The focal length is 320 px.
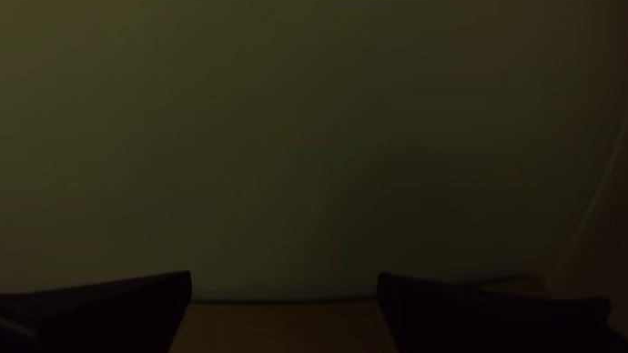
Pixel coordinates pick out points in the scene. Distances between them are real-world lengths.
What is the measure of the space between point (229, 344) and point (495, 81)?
672 mm

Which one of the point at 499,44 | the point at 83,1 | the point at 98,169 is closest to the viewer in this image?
the point at 83,1

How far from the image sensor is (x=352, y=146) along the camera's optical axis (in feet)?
1.60

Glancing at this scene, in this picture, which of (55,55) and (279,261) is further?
(279,261)

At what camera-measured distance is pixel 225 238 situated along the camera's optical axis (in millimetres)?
505

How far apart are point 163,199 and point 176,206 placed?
24 mm

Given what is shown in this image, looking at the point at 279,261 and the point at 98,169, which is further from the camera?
the point at 279,261

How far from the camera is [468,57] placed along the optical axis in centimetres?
46.6

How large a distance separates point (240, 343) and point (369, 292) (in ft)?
1.01

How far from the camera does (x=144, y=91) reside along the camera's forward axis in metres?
0.37

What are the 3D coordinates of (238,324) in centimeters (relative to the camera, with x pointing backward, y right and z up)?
(-51.3, -13.4, -26.7)

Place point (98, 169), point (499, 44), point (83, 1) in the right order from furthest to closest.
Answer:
point (499, 44) → point (98, 169) → point (83, 1)

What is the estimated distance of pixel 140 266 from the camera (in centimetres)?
48.6

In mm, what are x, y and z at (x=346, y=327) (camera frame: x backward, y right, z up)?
(-554, 67, -287)

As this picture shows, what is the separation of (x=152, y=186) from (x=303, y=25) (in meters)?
0.32

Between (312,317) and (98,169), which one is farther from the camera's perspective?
(312,317)

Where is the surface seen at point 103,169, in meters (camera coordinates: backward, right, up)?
(-0.399, -0.315, 0.016)

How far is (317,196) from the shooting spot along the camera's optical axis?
0.51m

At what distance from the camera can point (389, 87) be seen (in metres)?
0.46

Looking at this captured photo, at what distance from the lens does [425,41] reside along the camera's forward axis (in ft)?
1.43

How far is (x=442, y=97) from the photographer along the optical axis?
489 mm

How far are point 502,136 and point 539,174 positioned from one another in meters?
0.21

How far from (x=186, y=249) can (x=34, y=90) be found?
1.220ft
